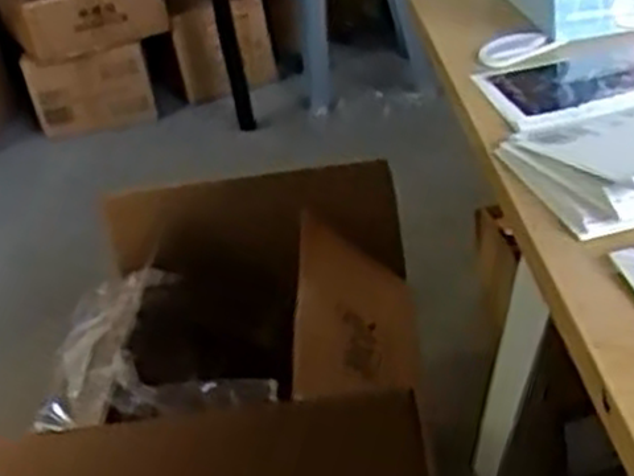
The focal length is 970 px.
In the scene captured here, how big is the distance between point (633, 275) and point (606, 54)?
1.122 ft

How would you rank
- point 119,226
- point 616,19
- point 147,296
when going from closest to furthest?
point 616,19
point 147,296
point 119,226

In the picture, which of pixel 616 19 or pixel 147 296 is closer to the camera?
pixel 616 19

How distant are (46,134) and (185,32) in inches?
18.34

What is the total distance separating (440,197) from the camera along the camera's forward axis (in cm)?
172.8

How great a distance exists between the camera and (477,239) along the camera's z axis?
1561 millimetres

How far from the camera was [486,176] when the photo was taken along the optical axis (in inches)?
62.34

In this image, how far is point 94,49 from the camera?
2645mm

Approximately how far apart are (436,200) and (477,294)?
233 mm

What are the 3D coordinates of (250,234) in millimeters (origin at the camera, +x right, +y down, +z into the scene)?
(-84, -3, 1320)

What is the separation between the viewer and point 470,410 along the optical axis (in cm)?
166.0

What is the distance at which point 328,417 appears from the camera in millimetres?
909

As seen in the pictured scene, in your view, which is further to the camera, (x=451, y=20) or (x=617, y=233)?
(x=451, y=20)

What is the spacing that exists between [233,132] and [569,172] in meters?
2.17

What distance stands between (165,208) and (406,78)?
5.065 feet

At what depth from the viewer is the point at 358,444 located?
909 mm

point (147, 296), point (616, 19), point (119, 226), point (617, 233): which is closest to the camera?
point (617, 233)

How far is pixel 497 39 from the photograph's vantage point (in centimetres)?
74.6

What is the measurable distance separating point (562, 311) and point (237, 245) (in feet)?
2.92

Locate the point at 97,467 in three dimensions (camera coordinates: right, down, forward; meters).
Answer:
(-0.216, 0.230, 0.997)

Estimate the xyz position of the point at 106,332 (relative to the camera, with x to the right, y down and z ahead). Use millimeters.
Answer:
(-218, 102, 1063)

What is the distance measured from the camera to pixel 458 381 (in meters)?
1.66

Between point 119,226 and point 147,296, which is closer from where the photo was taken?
point 147,296
